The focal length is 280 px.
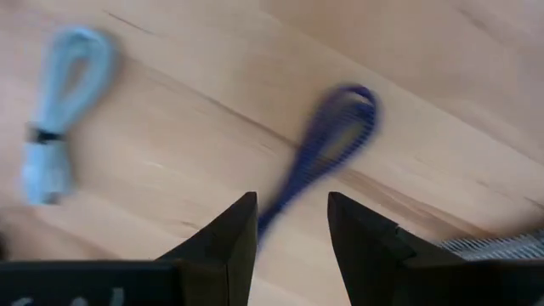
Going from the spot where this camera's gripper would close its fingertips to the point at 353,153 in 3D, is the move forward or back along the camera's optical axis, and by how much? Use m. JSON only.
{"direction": "forward", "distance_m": 0.032}

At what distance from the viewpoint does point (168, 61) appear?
0.14 metres

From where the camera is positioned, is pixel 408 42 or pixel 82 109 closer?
pixel 408 42

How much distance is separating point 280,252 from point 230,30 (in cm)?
12.9

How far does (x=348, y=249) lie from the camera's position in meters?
0.09

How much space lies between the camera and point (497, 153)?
0.438 feet

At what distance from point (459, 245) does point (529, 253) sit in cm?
3.2

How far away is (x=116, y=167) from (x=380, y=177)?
0.15 metres

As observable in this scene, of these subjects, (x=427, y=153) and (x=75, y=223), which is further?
(x=75, y=223)

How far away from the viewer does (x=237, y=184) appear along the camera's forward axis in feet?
0.52

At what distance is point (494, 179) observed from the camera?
0.454ft

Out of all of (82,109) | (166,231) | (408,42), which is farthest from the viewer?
(166,231)

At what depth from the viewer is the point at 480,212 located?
0.479ft

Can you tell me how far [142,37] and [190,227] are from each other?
0.366 ft

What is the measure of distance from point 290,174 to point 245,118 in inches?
1.52

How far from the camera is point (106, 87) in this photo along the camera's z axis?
14.8cm

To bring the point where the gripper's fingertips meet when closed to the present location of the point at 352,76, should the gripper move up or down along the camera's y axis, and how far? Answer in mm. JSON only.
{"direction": "up", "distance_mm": 55}

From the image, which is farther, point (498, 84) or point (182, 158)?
point (182, 158)

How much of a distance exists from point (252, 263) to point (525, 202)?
146 millimetres

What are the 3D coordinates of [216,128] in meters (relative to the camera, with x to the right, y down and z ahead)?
(-0.028, -0.014, 0.149)

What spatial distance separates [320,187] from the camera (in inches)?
6.02

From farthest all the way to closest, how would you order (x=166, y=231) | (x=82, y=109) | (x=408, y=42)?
(x=166, y=231) > (x=82, y=109) > (x=408, y=42)

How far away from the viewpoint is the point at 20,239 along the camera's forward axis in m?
0.20

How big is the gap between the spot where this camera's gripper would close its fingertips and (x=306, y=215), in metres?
0.06

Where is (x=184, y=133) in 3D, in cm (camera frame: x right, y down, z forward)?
(-4.6, -1.2, 15.3)

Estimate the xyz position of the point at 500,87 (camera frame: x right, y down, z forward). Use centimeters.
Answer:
(10.3, -3.0, 12.3)

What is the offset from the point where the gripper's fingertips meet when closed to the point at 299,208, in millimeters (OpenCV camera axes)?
(7, 12, 51)
